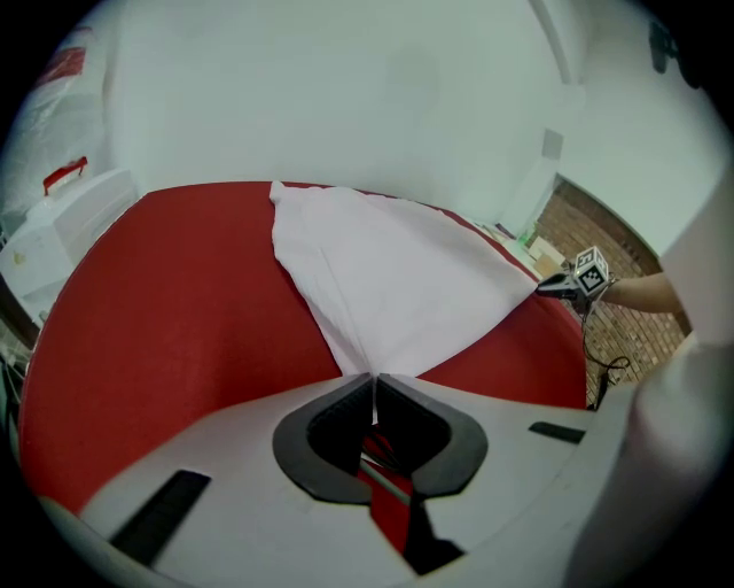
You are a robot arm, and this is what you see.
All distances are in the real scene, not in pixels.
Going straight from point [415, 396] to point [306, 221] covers 23.5 cm.
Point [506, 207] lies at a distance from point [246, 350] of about 161.8 cm.
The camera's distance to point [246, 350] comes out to 10.4 cm.
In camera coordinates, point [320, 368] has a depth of 12.1 cm.
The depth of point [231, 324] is 11.3 cm.
